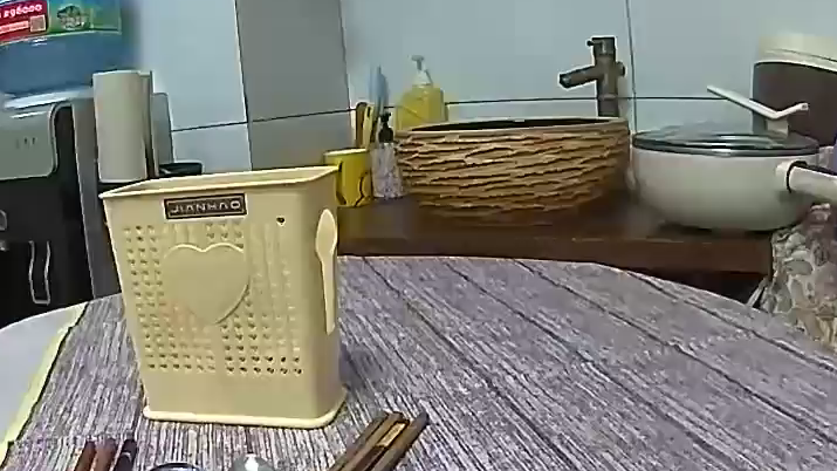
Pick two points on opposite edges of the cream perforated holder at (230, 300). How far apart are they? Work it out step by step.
Real size ≈ 14.0 cm
Edges: (123, 312), (337, 295)
Apparent size = √((337 - 123)² + (312 - 295)²) = 215 px
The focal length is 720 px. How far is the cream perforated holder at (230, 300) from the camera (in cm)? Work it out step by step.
Depth = focal length · real size / apparent size = 720 · 14.0 / 215 = 46.9 cm
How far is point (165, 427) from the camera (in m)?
0.466
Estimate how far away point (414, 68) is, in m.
1.397
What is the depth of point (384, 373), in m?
0.525
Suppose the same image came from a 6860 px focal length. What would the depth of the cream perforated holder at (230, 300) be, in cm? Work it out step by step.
Depth = focal length · real size / apparent size = 6860 · 14.0 / 215 = 446.7 cm
